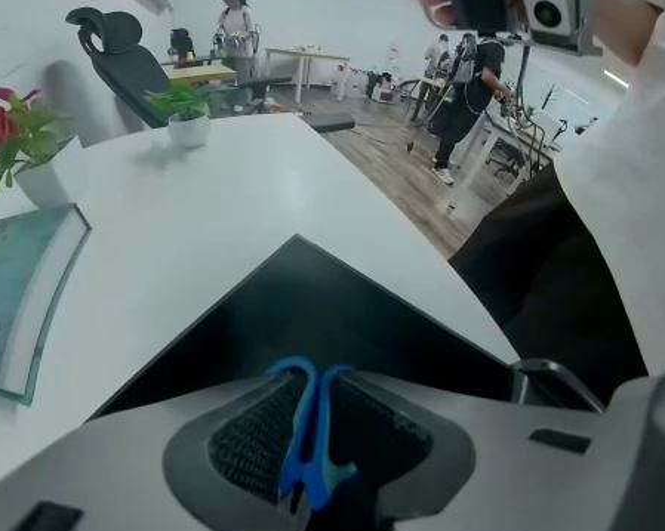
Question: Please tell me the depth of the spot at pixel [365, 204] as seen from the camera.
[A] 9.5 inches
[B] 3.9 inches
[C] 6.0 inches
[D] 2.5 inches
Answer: A

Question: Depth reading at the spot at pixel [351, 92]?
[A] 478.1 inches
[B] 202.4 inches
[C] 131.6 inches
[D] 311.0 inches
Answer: C

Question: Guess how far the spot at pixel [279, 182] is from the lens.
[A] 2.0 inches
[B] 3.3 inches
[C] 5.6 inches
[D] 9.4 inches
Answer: D

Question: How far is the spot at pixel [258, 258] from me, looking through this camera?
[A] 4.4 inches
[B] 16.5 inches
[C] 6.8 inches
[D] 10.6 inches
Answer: C

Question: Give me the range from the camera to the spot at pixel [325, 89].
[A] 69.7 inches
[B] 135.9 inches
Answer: B

